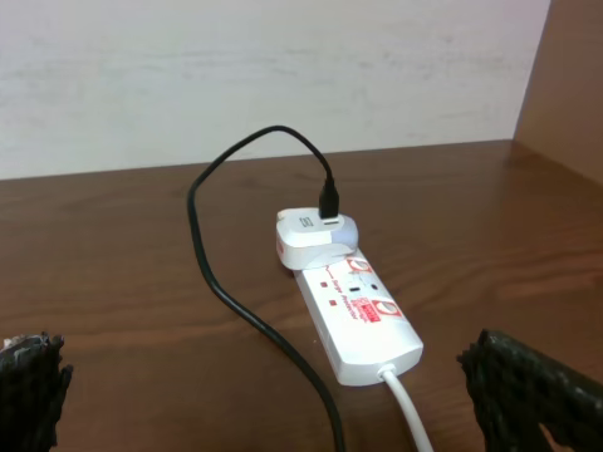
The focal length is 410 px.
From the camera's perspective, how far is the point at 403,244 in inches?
17.28

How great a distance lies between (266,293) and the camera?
35.1cm

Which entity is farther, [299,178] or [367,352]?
[299,178]

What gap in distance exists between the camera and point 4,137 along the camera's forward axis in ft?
1.67

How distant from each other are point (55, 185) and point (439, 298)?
492 millimetres

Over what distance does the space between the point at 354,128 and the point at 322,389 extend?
1.491 feet

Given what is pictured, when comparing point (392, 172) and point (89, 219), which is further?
point (392, 172)

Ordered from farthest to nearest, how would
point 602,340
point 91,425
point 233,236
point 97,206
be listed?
point 97,206 → point 233,236 → point 602,340 → point 91,425

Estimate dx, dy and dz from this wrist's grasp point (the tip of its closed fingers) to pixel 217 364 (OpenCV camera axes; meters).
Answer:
(-0.049, 0.064, 0.191)

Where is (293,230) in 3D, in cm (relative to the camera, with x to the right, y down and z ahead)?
(-0.8, 0.4, 34.9)

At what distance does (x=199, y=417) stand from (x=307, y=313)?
0.12m

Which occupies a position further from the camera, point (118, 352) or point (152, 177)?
point (152, 177)

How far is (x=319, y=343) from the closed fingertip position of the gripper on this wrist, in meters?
0.22

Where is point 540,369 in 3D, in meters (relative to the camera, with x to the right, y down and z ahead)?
(0.042, 0.025, 0.076)

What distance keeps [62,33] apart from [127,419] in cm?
46.2

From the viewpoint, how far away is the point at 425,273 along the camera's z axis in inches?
15.67

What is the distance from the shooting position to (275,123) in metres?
0.60

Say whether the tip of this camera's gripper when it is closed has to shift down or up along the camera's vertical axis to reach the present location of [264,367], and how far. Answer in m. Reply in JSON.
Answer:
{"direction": "down", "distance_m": 0.065}

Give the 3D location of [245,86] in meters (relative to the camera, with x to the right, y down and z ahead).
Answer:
(-0.079, -0.195, 0.562)

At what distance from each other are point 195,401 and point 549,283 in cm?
33.0

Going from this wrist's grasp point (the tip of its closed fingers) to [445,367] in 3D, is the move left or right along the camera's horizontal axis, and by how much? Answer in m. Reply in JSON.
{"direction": "right", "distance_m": 0.112}

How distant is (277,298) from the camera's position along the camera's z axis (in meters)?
0.35

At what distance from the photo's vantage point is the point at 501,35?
24.56 inches

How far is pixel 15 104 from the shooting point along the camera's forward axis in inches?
19.39

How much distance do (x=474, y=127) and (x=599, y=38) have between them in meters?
0.18

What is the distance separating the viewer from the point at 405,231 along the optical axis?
459 mm

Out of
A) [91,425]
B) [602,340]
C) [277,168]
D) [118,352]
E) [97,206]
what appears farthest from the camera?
[277,168]
